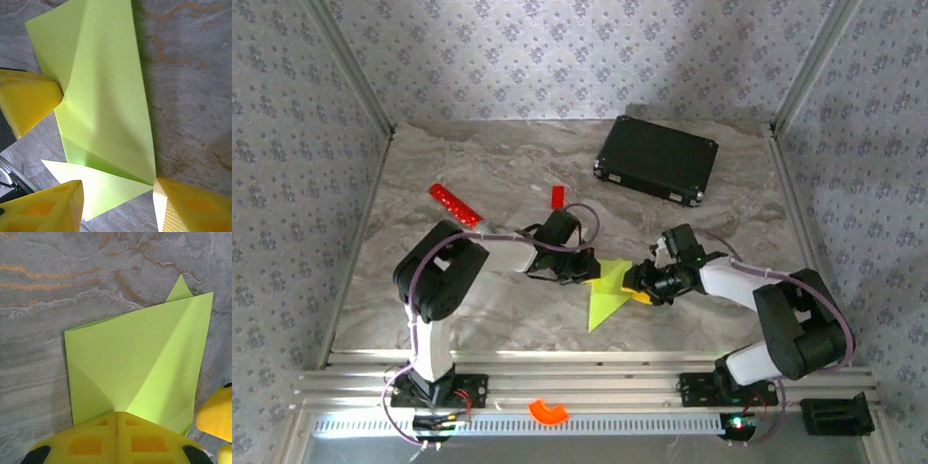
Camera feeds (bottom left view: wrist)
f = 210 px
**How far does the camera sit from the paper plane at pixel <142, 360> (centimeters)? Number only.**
9.6

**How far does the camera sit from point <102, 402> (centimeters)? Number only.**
8.5

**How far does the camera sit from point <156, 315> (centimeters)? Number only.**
9.4

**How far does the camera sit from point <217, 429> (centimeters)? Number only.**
15.9

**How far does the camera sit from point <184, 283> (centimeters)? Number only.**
10.4

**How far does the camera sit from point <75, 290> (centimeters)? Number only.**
6.3

